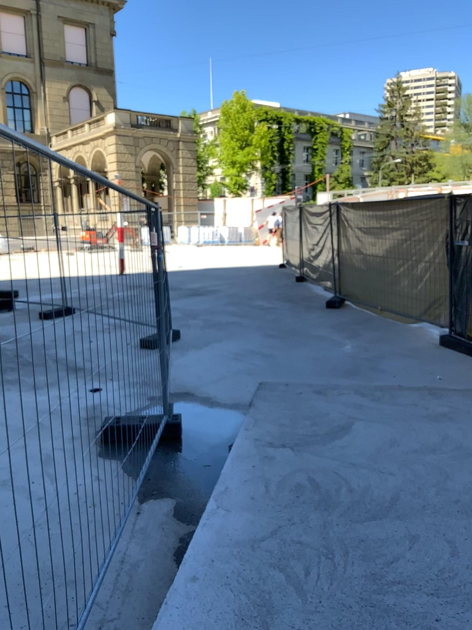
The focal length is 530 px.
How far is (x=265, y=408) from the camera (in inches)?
191

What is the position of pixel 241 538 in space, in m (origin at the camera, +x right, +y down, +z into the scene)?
(0.02, 1.15, 2.70)

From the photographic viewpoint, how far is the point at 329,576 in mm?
2395

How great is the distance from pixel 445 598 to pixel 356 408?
2548mm

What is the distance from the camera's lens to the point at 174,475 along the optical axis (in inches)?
151

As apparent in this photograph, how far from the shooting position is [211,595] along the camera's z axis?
2.26 meters

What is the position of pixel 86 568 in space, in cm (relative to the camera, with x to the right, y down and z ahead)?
(-77, 131, 272)

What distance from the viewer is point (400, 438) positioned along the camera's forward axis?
4074mm

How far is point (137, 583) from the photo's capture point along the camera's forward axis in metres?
2.66

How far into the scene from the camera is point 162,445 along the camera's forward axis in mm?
4332

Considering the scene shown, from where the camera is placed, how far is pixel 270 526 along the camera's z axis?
2.82 metres

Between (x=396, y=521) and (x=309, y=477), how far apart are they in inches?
26.9

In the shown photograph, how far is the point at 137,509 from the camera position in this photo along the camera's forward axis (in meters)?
3.38

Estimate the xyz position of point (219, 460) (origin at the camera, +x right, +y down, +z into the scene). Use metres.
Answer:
(-0.14, 1.12, 4.03)
